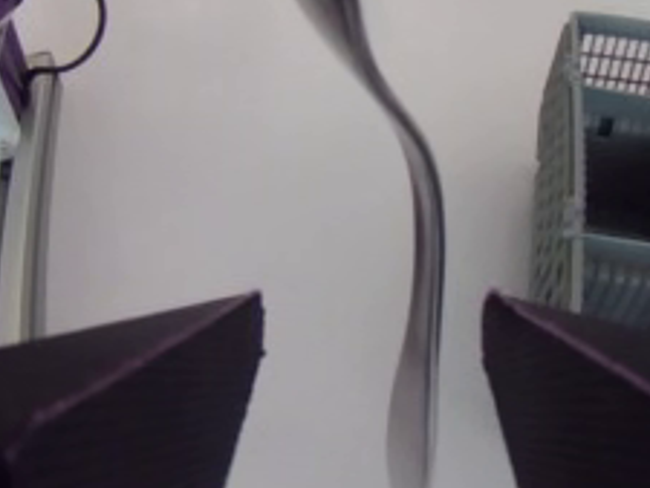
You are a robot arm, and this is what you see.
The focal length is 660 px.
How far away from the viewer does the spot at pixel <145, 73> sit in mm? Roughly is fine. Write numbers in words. five hundred five millimetres
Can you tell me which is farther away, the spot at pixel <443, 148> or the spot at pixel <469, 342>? the spot at pixel <443, 148>
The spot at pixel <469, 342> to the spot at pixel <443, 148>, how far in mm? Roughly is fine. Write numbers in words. one hundred fifty millimetres
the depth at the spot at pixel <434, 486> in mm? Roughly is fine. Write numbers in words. three hundred four millimetres
